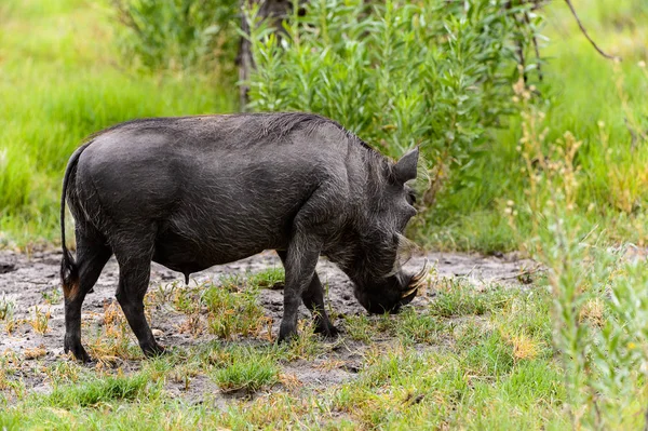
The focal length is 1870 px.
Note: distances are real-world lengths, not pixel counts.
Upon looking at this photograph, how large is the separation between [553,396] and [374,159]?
2610mm

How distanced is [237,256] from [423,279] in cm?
136

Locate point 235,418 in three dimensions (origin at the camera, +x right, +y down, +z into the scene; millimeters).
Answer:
(-381, 879, 8070)

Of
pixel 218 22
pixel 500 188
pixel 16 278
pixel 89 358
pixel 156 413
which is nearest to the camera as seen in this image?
pixel 156 413

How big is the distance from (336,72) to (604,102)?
4.17 meters

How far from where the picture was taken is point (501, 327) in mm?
9789

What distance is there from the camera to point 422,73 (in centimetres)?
1340

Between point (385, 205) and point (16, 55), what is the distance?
447 inches

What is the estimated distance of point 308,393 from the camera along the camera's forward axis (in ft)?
28.7

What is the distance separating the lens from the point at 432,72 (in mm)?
13164

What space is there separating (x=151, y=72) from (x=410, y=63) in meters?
5.88

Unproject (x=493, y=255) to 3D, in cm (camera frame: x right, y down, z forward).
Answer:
(123, 29, 1355)

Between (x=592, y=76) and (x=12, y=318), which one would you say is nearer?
(x=12, y=318)

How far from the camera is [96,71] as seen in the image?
19344 mm

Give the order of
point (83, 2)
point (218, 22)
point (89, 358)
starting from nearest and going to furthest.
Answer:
point (89, 358) → point (218, 22) → point (83, 2)

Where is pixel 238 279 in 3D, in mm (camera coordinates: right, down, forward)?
(-559, 415, 12133)

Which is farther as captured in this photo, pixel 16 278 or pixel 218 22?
pixel 218 22

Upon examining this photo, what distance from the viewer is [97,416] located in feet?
26.5

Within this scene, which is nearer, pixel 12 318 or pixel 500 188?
pixel 12 318

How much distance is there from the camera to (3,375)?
29.3ft

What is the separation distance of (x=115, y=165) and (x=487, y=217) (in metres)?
5.47

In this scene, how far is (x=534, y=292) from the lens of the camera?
11156 millimetres

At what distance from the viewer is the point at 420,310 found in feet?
36.9
